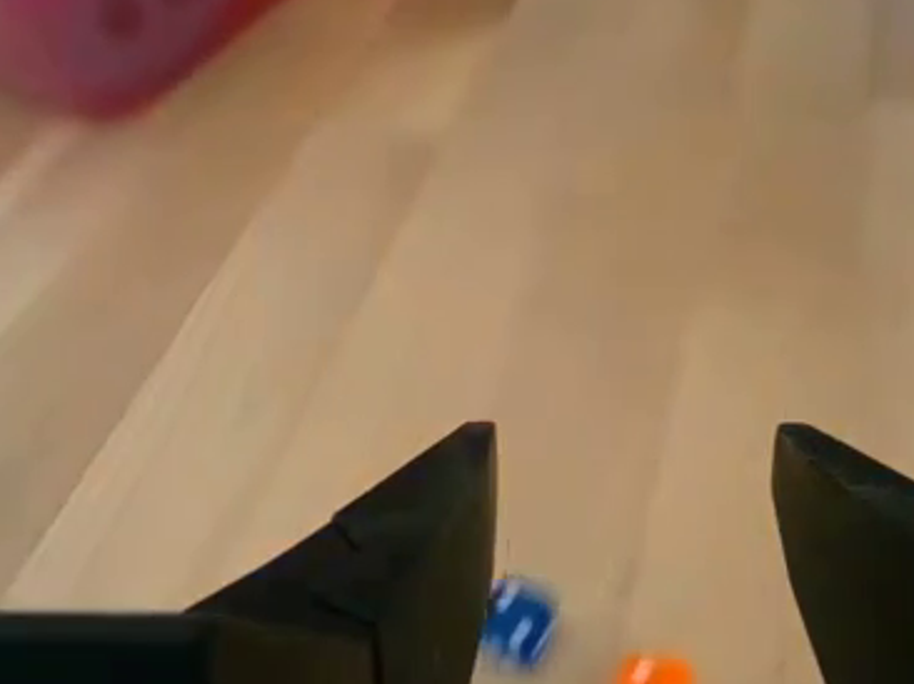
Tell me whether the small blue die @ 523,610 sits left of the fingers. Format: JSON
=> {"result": true}
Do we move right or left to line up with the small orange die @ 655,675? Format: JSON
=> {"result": "right"}
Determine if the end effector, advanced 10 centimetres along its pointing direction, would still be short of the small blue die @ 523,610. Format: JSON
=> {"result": false}
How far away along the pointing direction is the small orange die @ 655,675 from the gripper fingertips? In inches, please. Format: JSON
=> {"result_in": 2.0}
